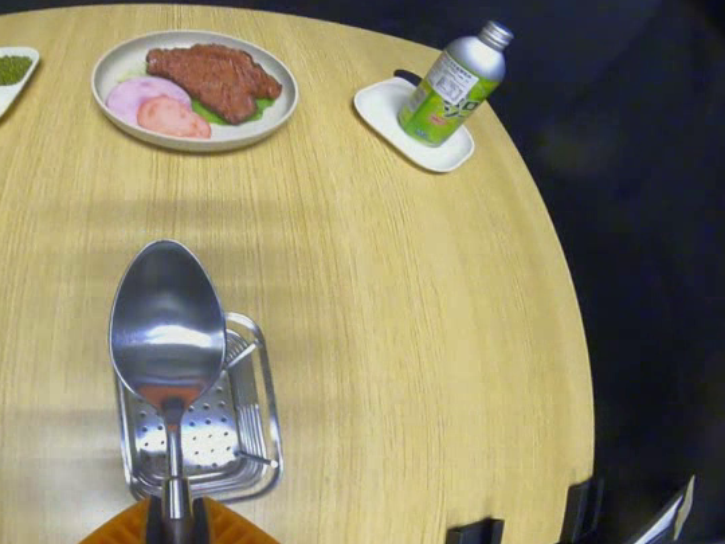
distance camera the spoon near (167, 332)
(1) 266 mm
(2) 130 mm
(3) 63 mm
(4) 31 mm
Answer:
2
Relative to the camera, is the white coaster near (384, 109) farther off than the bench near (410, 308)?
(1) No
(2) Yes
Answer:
2
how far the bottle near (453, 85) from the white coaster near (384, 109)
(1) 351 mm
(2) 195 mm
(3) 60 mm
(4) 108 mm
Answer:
4
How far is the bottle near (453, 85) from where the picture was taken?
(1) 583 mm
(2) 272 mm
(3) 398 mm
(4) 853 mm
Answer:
3
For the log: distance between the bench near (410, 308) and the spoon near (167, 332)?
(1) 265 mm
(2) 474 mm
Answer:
1
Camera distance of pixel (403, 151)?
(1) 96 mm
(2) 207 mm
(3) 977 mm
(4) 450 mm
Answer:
4
